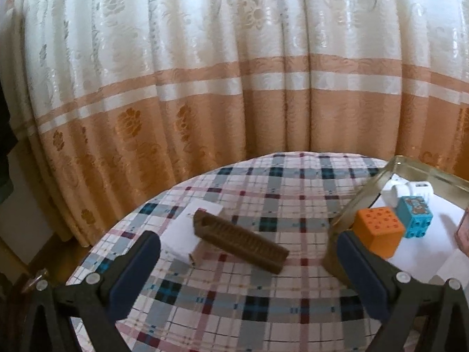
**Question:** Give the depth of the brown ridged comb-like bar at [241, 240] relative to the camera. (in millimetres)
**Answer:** The brown ridged comb-like bar at [241, 240] sits about 192 mm away.

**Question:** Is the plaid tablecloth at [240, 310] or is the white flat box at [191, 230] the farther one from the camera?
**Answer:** The white flat box is further away.

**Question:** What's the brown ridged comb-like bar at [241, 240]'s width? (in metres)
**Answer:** I'd say 0.028 m.

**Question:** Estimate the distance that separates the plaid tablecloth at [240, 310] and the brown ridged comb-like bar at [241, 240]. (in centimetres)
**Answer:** 6.6 cm or so.

